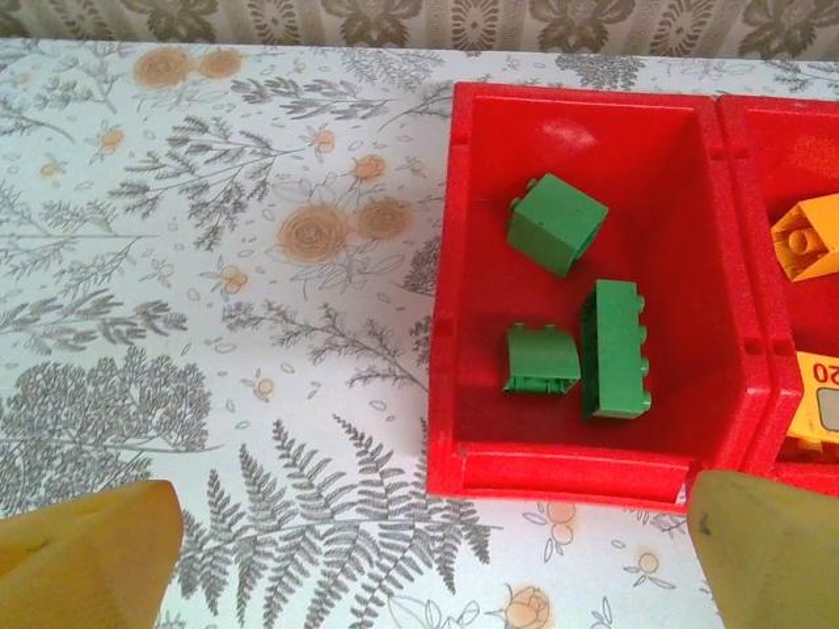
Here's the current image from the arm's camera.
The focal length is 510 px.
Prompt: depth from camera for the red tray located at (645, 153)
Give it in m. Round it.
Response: 0.25 meters.

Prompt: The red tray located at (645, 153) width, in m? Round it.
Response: 0.12 meters.

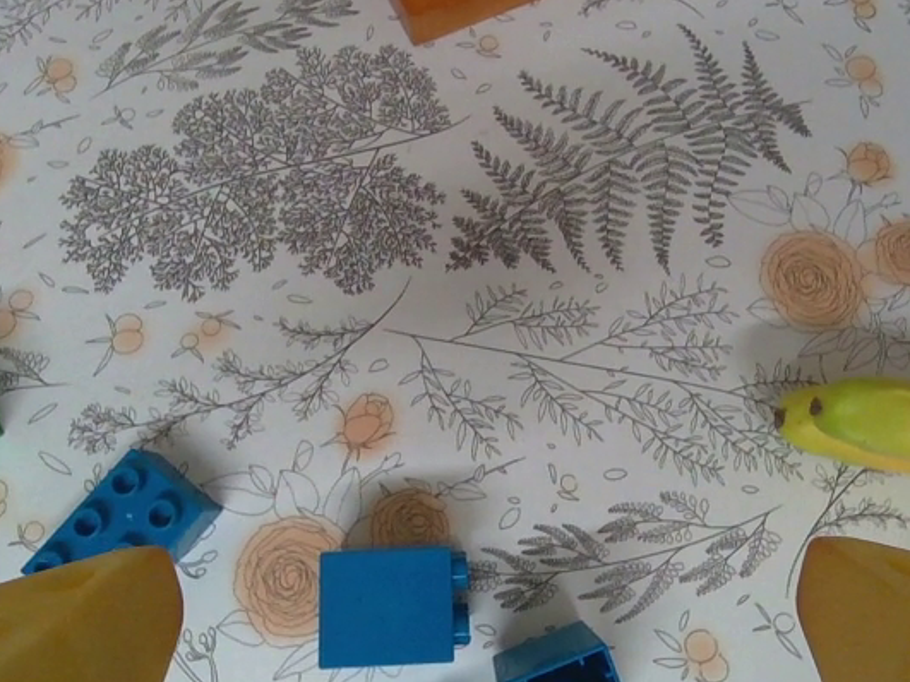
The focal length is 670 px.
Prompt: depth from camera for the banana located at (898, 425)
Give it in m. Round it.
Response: 0.19 meters.

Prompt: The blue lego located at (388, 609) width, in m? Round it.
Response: 0.03 meters.

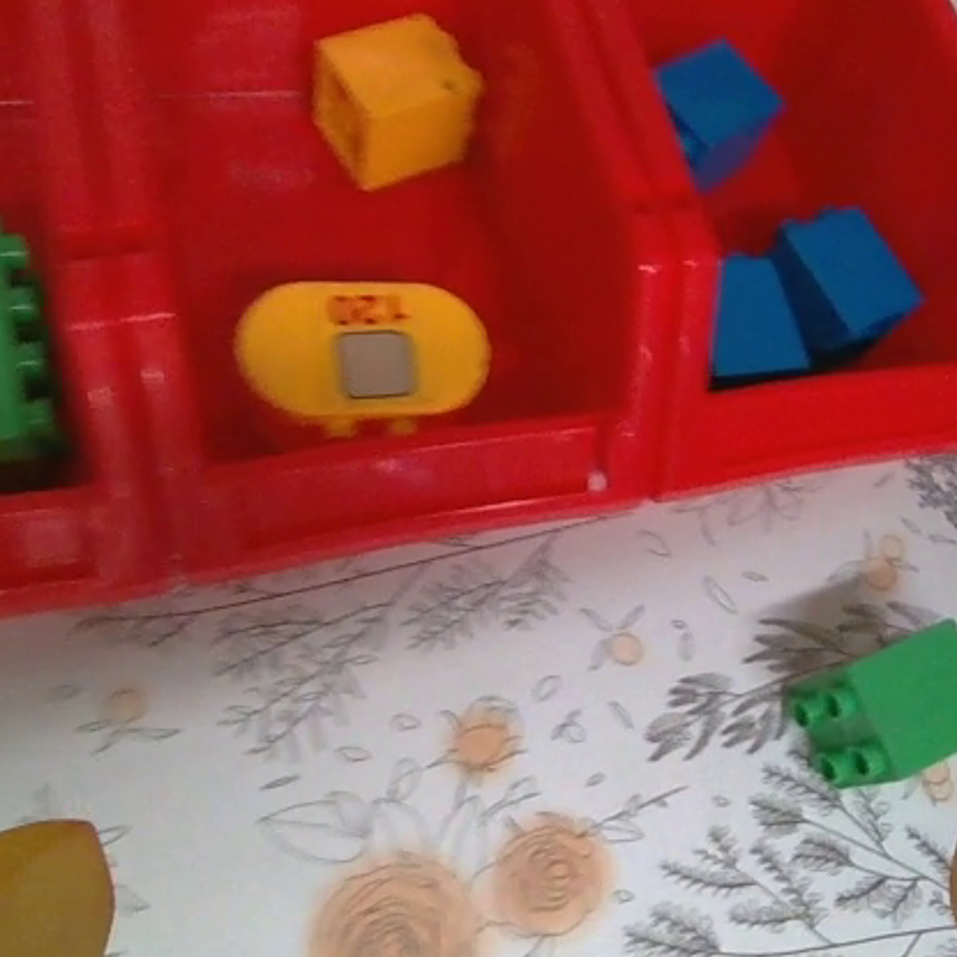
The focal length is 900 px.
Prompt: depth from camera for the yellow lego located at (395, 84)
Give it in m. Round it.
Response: 0.26 meters.

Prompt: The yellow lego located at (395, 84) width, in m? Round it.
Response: 0.05 meters.

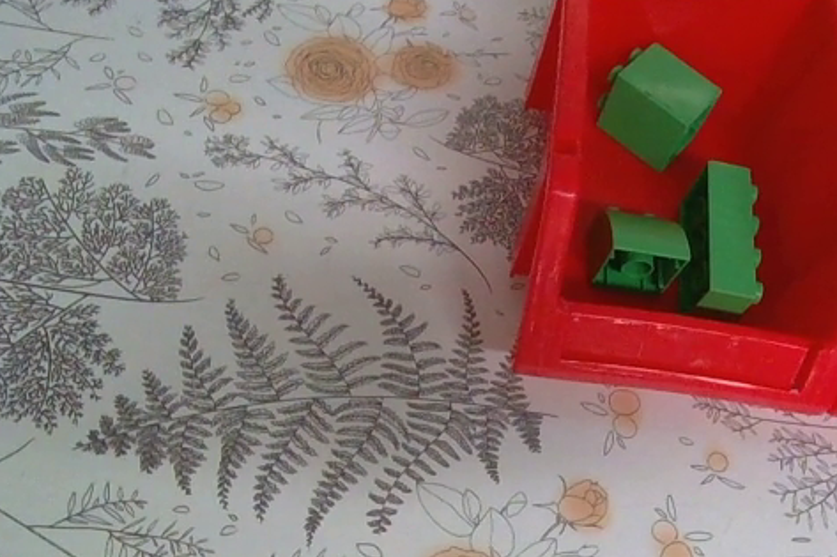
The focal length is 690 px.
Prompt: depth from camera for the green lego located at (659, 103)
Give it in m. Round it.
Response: 0.29 meters.

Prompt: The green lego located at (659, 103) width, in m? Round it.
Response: 0.04 meters.

